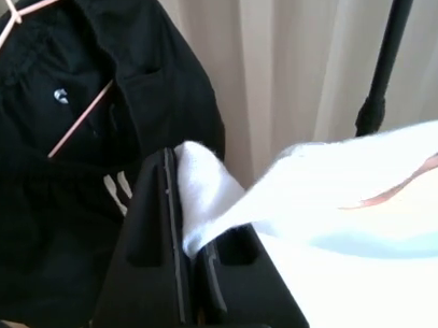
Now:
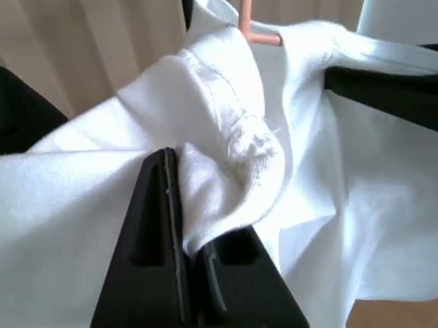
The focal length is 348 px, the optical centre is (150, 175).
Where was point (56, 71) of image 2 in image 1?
[187, 19]
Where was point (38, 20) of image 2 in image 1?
out of view
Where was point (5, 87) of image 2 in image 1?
[152, 19]
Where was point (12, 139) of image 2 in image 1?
[148, 79]
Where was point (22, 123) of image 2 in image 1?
[161, 63]
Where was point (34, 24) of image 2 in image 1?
out of view
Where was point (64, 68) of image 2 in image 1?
[196, 17]
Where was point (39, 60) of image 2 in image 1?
[173, 4]
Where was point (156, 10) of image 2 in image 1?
out of view
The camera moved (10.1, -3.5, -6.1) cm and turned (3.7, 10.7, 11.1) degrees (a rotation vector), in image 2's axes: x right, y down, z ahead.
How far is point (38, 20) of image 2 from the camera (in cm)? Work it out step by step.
In image 1: out of view, so can't triangulate
Estimated depth ~ 72.1 cm
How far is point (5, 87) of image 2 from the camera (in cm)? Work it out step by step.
In image 1: (152, 19)
Lens distortion: small
Without the rotation = (152, 19) rotated by (-3.7, -10.7, -11.1) degrees = (59, 51)
Shift in x = 59 - 5 = 54 px
Pixels from centre = 59 - 150 = -91 px
Depth = (focal length * move right - pixels from centre * move ahead) / shift = (348 * 10.1 - (-91) * (-6.1)) / 54 = (3514.8 - 555.1) / 54 = 2959.7 / 54 = 54.8 cm
